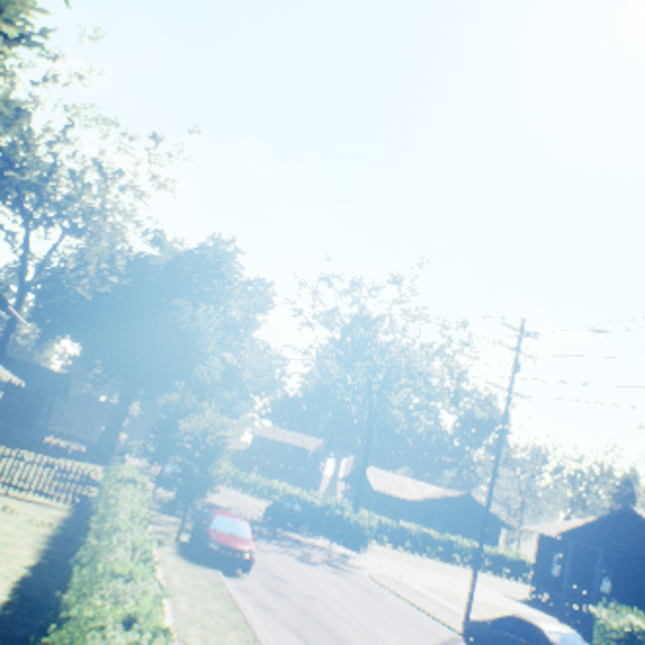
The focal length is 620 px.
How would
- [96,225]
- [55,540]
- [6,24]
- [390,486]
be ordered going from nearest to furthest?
[6,24]
[55,540]
[96,225]
[390,486]

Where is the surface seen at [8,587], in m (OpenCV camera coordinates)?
(-6.35, 5.35, 13.81)

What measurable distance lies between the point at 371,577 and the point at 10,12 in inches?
1102

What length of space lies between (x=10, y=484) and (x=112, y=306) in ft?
127

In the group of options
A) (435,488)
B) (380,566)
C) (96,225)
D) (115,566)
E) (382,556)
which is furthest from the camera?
(435,488)

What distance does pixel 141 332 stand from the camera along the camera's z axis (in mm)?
67005

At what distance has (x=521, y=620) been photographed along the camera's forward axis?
18820 millimetres

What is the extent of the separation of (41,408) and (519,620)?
47.4 meters

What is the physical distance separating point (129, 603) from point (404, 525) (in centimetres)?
5378

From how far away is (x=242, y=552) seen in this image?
22.5 meters

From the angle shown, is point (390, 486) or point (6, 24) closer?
point (6, 24)

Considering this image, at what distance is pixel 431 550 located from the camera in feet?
193

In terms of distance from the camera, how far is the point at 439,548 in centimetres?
6041

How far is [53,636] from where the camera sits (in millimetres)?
6428

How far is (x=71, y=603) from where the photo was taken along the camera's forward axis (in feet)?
24.8

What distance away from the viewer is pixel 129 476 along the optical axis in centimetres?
2592

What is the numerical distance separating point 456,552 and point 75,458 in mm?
34576

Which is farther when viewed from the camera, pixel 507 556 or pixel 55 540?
pixel 507 556

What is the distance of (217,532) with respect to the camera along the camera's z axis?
23.1m

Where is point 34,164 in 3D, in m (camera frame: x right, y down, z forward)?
(-22.23, -12.49, 49.31)

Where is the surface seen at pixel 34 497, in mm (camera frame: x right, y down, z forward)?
(-11618, 6999, 27074)

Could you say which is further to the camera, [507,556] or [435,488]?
[435,488]

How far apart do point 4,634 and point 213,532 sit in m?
12.1
